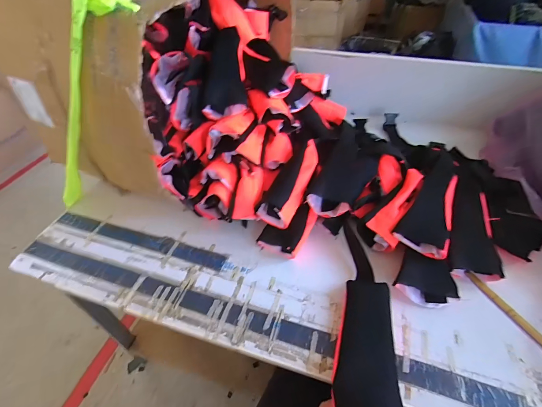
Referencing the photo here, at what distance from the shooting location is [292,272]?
0.61 meters

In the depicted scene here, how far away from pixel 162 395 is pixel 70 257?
0.76m

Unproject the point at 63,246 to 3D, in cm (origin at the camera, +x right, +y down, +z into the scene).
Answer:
(-47.0, 9.7, 65.5)

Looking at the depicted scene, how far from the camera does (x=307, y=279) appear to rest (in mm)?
597

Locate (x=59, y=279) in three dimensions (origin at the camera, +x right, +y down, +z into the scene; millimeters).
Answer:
(-442, 159, 603)

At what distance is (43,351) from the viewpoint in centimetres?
123.5

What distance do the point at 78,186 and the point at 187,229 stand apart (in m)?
0.27

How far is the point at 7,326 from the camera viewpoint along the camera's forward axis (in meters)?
1.27

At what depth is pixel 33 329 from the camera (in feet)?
4.19

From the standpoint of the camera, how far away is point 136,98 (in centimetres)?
45.4

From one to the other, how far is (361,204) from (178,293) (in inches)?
17.51

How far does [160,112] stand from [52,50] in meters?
0.21

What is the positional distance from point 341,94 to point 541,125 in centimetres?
55.7

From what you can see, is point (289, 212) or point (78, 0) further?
point (289, 212)

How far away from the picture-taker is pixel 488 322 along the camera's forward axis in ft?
1.71

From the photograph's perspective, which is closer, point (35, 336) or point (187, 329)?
point (187, 329)

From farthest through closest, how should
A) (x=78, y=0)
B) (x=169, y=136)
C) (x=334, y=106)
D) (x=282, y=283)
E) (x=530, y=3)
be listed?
(x=530, y=3)
(x=334, y=106)
(x=169, y=136)
(x=282, y=283)
(x=78, y=0)

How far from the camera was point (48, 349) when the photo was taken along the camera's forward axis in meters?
1.24

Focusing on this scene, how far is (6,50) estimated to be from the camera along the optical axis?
0.56 metres

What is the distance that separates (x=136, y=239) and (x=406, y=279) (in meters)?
0.59

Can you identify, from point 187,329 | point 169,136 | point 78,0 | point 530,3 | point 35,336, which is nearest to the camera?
point 78,0

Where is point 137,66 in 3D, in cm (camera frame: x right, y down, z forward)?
(-20.0, -20.5, 43.3)

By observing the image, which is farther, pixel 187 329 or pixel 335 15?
pixel 335 15
